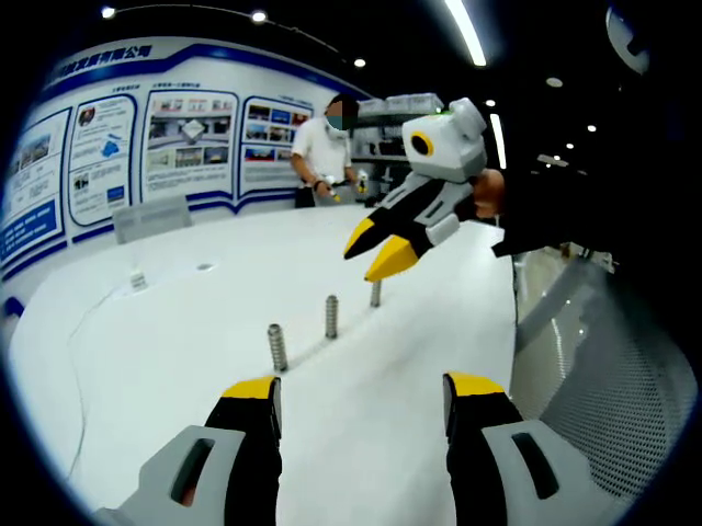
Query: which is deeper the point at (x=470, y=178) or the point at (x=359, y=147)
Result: That's the point at (x=359, y=147).
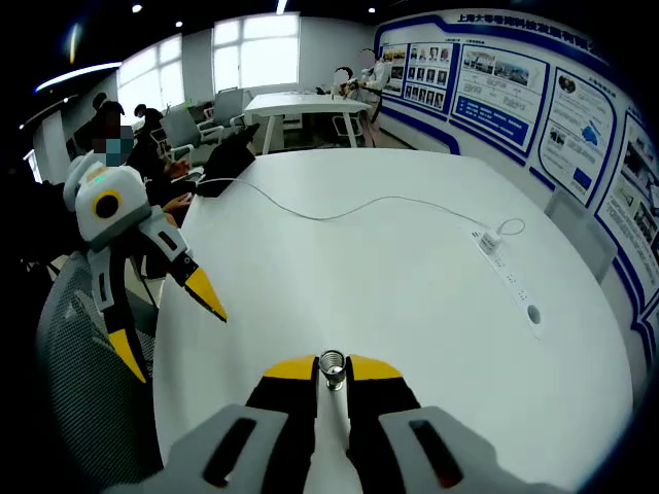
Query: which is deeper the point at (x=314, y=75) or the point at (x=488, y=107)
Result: That's the point at (x=314, y=75).
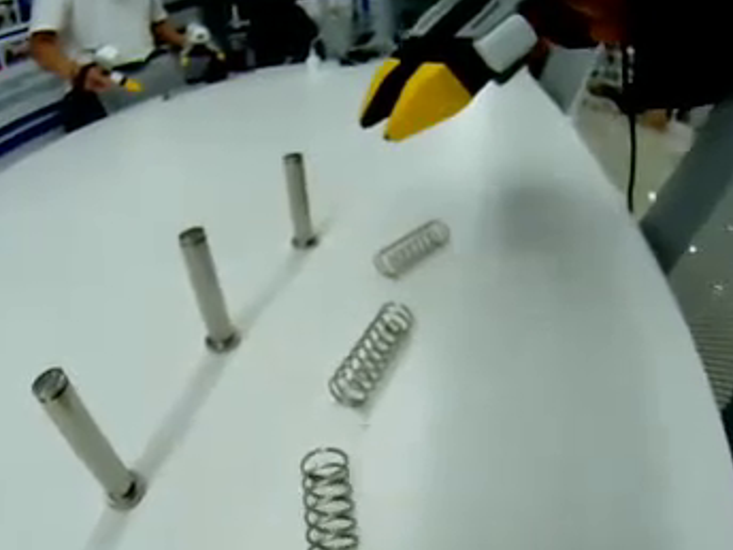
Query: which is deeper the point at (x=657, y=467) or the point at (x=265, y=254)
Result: That's the point at (x=265, y=254).
